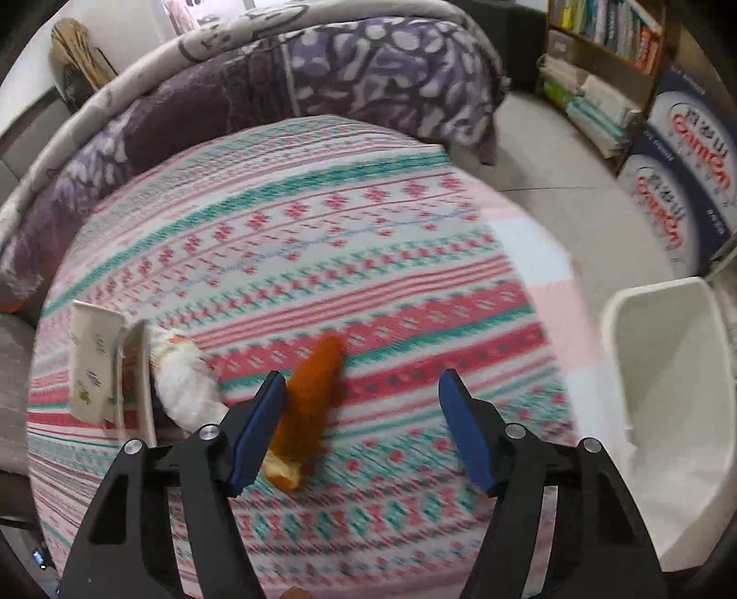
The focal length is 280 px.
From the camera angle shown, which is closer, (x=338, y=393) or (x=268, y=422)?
(x=268, y=422)

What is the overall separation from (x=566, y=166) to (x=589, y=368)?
2.402 feet

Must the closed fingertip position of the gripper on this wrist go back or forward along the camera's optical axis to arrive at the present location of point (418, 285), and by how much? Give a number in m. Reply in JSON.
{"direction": "forward", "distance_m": 0.026}

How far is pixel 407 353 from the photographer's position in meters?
0.141

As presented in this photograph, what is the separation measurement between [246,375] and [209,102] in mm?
347

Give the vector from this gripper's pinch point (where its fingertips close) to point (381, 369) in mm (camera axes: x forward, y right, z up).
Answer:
(10, 9, 3)

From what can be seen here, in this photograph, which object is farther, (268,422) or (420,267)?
(420,267)

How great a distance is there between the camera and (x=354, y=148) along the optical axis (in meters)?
0.222

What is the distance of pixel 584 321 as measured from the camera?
0.134 metres

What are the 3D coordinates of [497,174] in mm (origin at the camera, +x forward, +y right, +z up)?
(553, 312, 302)

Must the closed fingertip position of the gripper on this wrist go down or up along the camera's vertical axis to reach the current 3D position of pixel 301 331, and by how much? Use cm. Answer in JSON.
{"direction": "up", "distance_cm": 2.0}

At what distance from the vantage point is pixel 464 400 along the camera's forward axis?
0.091m

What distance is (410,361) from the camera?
140 mm

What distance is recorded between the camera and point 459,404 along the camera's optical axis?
9.5 cm

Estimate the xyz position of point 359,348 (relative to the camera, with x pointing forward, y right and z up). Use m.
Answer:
(0.146, -0.001, -0.022)

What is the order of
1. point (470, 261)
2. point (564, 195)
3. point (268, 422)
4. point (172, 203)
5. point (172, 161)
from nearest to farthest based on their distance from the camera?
point (268, 422) → point (470, 261) → point (172, 203) → point (172, 161) → point (564, 195)

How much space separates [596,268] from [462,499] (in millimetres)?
555

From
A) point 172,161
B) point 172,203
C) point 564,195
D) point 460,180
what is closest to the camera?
point 460,180

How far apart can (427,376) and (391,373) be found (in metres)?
0.018

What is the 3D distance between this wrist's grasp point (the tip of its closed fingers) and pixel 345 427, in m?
0.027

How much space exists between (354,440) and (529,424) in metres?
0.089

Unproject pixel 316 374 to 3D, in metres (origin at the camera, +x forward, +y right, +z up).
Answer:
(0.133, -0.022, -0.033)

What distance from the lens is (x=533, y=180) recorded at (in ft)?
1.765

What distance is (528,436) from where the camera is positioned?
69 millimetres

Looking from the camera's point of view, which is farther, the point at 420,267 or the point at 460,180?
the point at 460,180

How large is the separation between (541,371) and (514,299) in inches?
1.73

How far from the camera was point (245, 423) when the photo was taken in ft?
0.262
